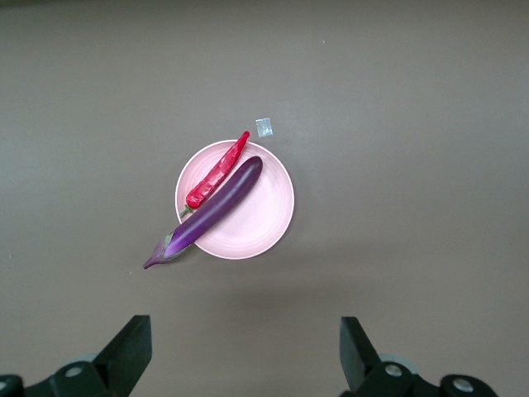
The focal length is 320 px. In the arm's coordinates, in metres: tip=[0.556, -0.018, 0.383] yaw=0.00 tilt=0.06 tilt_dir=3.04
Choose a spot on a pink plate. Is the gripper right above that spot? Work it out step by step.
Pink plate: pixel (258, 222)
Where the gripper would land: (273, 220)
Gap right in the image ≈ -0.027 m
Gap up in the image ≈ -0.005 m
Image right, in the arm's axes = (cos(yaw), sin(yaw)) = (cos(0.00), sin(0.00)) = (1.000, 0.000)
Image up, in the arm's axes = (-sin(yaw), cos(yaw)) = (0.000, 1.000)
Move = gap right × image right + gap up × image up = -0.027 × (1.000, 0.000) + (-0.005) × (0.000, 1.000) = (-0.027, -0.005) m
New position = tip + move = (0.556, -0.018) + (-0.027, -0.005) = (0.529, -0.023) m
Distance to move = √((-0.027)² + (-0.005)²) = 0.027 m
Lined up (within 0.02 m)? 0.027 ≥ 0.02, so no
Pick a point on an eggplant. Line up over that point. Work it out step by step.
Eggplant: pixel (235, 189)
Where the gripper would land: (273, 220)
Gap right in the image ≈ -0.057 m
Gap up in the image ≈ 0.054 m
Image right, in the arm's axes = (cos(yaw), sin(yaw)) = (cos(0.00), sin(0.00)) = (1.000, 0.000)
Image up, in the arm's axes = (-sin(yaw), cos(yaw)) = (0.000, 1.000)
Move = gap right × image right + gap up × image up = -0.057 × (1.000, 0.000) + 0.054 × (0.000, 1.000) = (-0.057, 0.054) m
New position = tip + move = (0.556, -0.018) + (-0.057, 0.054) = (0.499, 0.036) m
Distance to move = √((-0.057)² + 0.054²) = 0.079 m
Lined up to begin with (within 0.02 m)? 0.079 ≥ 0.02, so no
